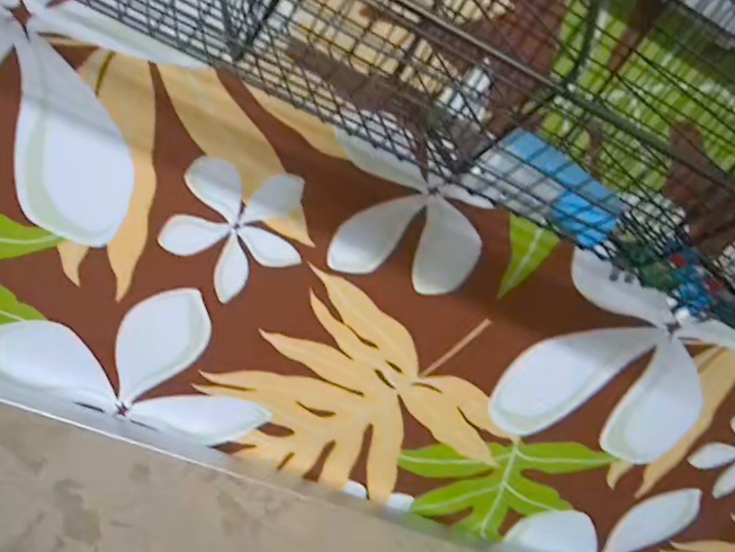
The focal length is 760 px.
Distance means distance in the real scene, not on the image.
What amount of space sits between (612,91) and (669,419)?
0.299 m

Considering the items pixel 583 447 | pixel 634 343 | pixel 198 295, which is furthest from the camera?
pixel 583 447

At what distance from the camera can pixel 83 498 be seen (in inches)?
17.59

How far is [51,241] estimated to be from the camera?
0.473 metres

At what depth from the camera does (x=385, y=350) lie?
591 millimetres

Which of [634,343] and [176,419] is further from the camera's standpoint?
[634,343]

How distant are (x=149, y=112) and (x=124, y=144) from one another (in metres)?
0.024

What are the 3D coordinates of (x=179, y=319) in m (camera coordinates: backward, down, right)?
(-0.529, 0.028, -0.135)

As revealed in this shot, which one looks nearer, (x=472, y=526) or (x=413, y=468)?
(x=413, y=468)

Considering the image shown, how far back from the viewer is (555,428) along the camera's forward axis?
0.679 meters

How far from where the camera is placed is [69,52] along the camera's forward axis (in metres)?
0.421

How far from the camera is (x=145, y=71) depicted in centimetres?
44.0

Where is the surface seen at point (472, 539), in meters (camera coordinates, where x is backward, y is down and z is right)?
(-0.704, 0.224, 0.089)

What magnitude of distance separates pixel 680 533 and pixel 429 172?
490 mm

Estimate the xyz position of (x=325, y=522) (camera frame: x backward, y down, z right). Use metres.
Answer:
(-0.577, 0.178, -0.033)

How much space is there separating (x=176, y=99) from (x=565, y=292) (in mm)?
310

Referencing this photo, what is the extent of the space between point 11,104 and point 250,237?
16.9 centimetres

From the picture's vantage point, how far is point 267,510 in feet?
1.797

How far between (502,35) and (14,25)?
0.272 metres

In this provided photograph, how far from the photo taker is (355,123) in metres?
0.475

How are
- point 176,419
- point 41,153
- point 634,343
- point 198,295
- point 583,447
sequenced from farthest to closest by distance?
1. point 583,447
2. point 634,343
3. point 176,419
4. point 198,295
5. point 41,153

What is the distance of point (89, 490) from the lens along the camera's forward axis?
1.491 ft
